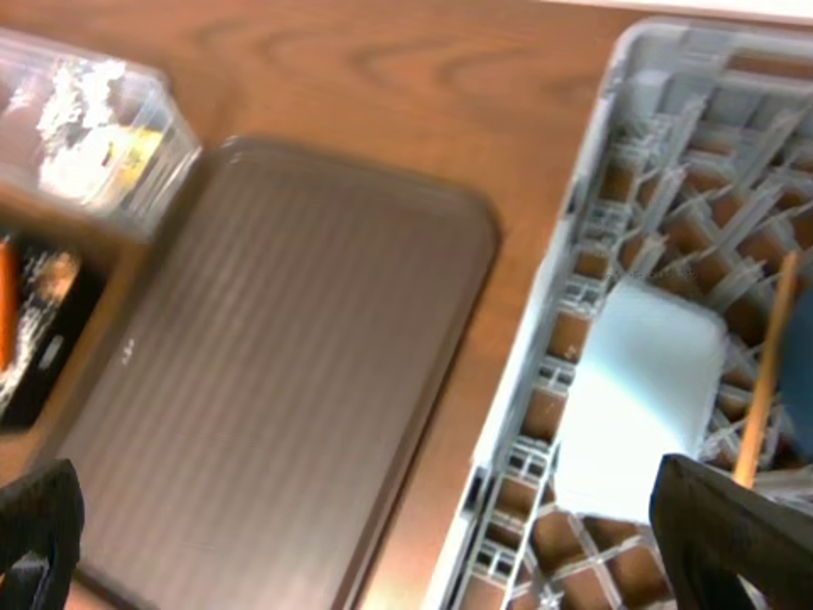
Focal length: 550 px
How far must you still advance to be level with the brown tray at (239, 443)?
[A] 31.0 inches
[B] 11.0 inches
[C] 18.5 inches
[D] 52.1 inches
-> [B] 11.0 inches
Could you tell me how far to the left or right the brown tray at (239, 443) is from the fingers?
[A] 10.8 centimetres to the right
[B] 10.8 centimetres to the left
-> [B] 10.8 centimetres to the left
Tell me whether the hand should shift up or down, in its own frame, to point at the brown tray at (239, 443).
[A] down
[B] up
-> [A] down
